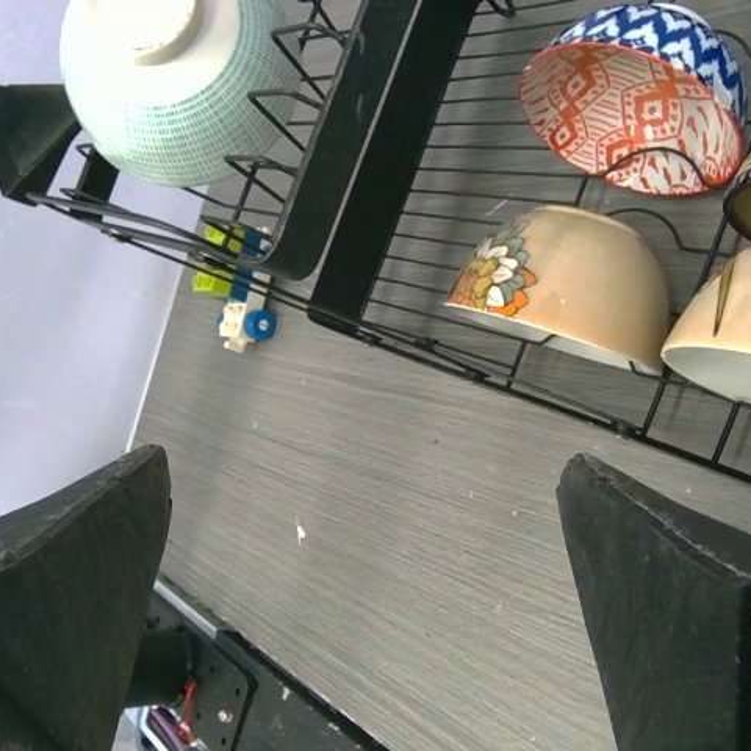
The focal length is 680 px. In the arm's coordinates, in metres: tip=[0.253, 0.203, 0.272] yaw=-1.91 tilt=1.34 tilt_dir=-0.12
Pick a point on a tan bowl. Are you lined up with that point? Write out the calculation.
Tan bowl: pixel (562, 280)
Spot straight below the gripper: (732, 564)
Error right in the image ≈ -0.014 m
Error up in the image ≈ 0.112 m
Image right, in the arm's axes = (cos(yaw), sin(yaw)) = (cos(-1.91), sin(-1.91)) = (-0.333, -0.943)
Image up, in the arm's axes = (-sin(yaw), cos(yaw)) = (0.943, -0.333)
Move = error right × image right + error up × image up = -0.014 × (-0.333, -0.943) + 0.112 × (0.943, -0.333) = (0.110, -0.024) m
Target = tip + move = (0.253, 0.203) + (0.110, -0.024) = (0.363, 0.179) m
Length of the move = √(0.110² + (-0.024)²) = 0.113 m
Lined up (within 0.02 m)? 0.113 ≥ 0.02, so no
